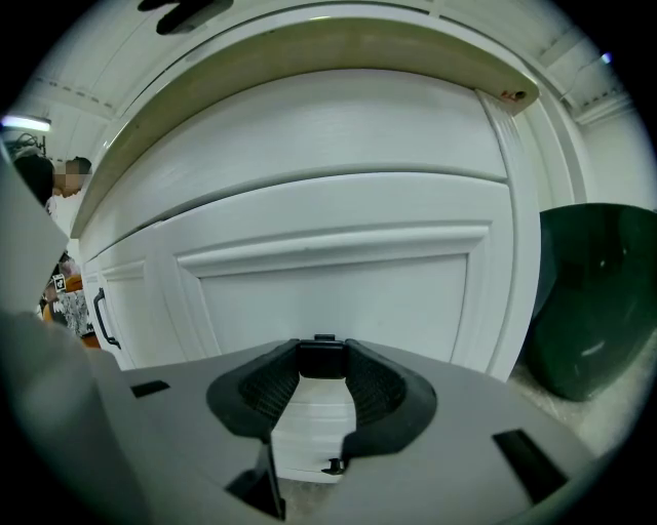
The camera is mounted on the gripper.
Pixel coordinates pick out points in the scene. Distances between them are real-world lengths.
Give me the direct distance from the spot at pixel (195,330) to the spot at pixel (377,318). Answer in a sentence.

From the spot at pixel (195,330) to the spot at pixel (377,318) it is 14.4 centimeters.

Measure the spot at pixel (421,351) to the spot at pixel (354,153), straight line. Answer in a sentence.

The 3D distance between the spot at pixel (421,351) and the spot at pixel (354,153) comes to 14.9 centimeters.

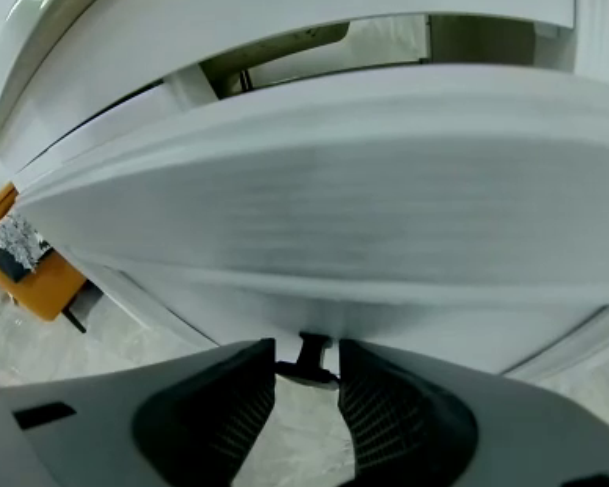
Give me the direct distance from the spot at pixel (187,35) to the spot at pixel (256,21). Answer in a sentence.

From the spot at pixel (187,35) to the spot at pixel (256,21) it is 5.3 centimeters.

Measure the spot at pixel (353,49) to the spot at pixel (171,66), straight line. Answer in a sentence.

The 3D distance between the spot at pixel (353,49) and the spot at pixel (171,66) comes to 48.1 centimeters.

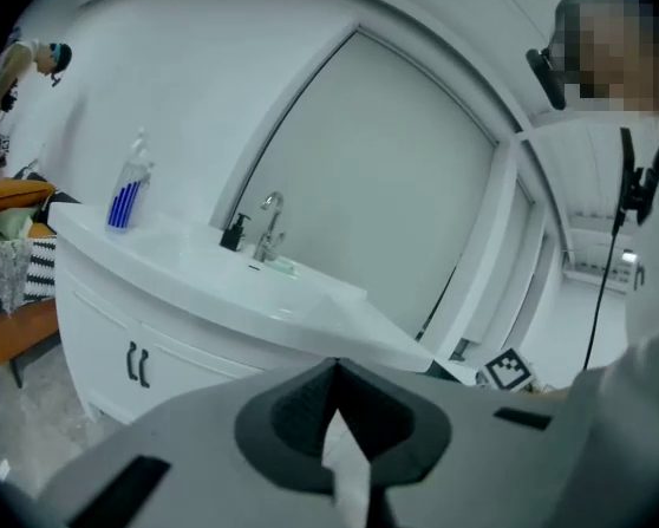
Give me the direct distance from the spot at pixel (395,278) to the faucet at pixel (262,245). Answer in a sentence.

From the spot at pixel (395,278) to the faucet at pixel (262,245) it is 85.5 centimeters.

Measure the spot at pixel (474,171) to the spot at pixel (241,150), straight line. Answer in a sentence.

The 3D distance between the spot at pixel (474,171) and the spot at pixel (241,150) comes to 168.4 centimeters.

